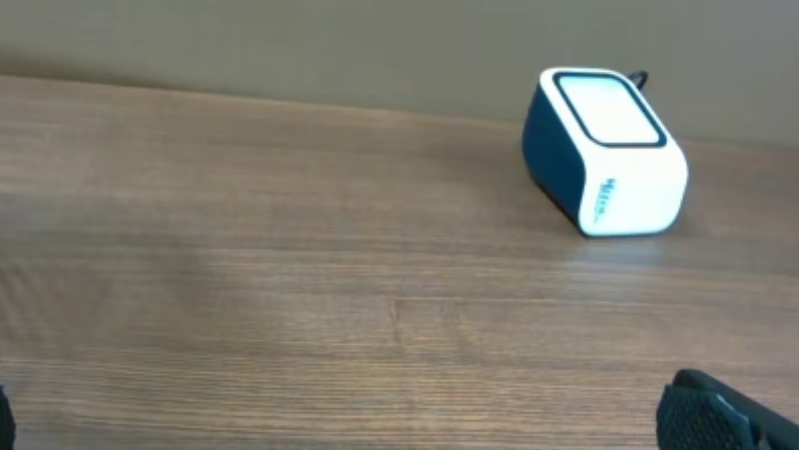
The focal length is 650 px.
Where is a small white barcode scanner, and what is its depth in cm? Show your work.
Location: (603, 153)
Edge pixels: (542, 73), (655, 231)
Size in the image = √((655 - 542)² + (231 - 73)²) = 194 px
Actual size ≈ 14.5 cm
Depth = focal length × actual size / size in the image = 650 × 14.5 / 194 = 48.6 cm
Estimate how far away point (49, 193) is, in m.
0.437
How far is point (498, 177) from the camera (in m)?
0.538
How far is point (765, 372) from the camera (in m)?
0.369
